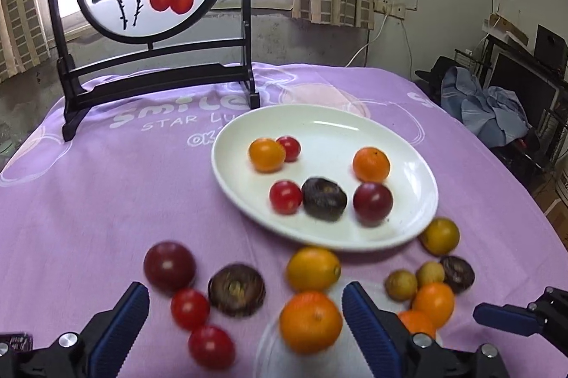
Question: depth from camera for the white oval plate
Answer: 20.2 centimetres

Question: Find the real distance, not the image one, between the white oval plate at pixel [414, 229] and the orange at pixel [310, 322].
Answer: 13.0 centimetres

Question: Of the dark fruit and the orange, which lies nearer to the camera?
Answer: the orange

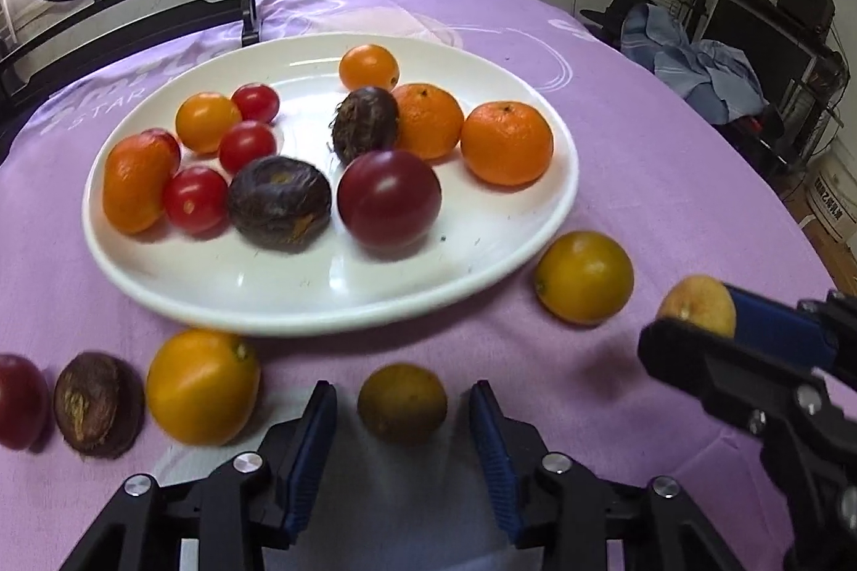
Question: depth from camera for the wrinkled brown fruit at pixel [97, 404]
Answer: 9.8 centimetres

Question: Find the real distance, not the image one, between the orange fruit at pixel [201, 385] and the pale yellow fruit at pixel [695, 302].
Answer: 13.4 centimetres

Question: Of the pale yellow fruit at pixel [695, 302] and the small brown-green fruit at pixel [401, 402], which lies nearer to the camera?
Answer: the pale yellow fruit

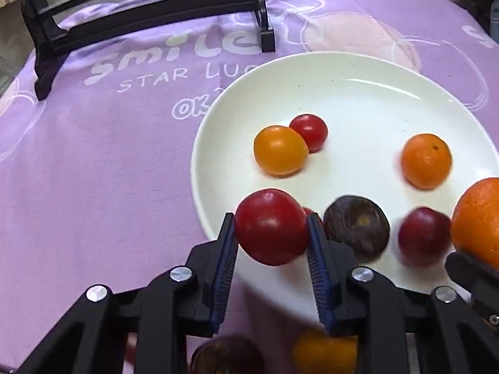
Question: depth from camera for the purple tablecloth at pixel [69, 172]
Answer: 21.8 centimetres

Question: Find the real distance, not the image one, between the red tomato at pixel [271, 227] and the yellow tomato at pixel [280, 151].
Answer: 9.5 centimetres

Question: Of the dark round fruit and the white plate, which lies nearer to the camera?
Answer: the dark round fruit

